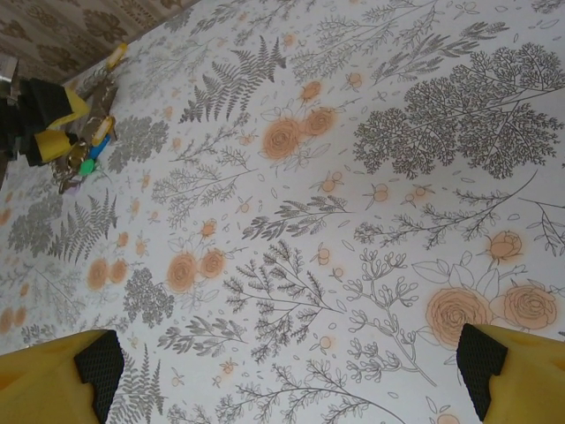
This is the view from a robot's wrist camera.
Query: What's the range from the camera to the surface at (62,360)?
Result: Around 7.2 cm.
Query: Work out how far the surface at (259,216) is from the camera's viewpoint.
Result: Around 33.2 cm.
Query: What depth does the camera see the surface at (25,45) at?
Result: Around 61.8 cm.
